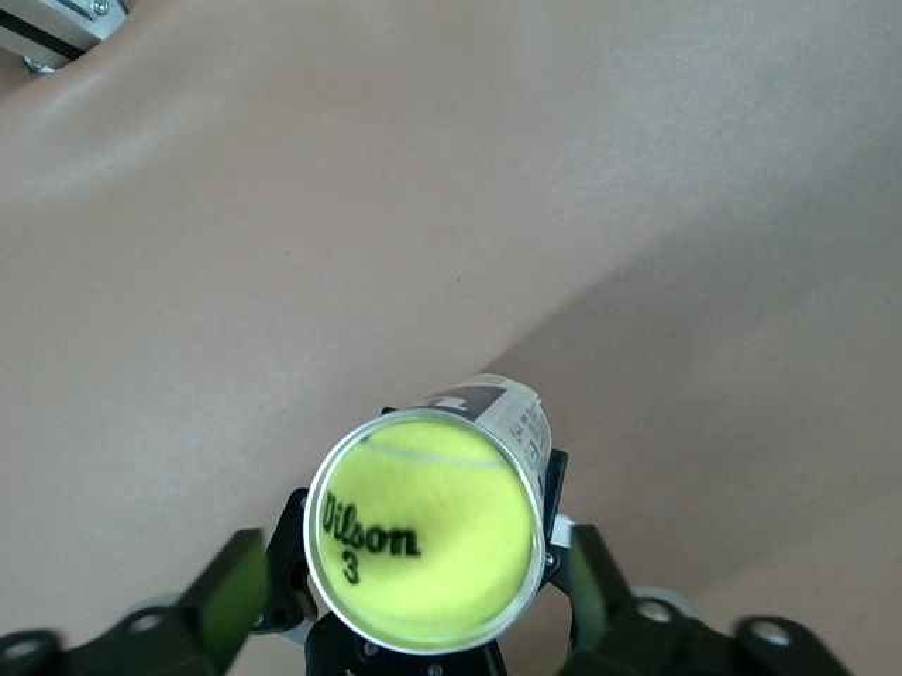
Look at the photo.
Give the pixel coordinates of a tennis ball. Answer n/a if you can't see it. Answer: <423, 544>
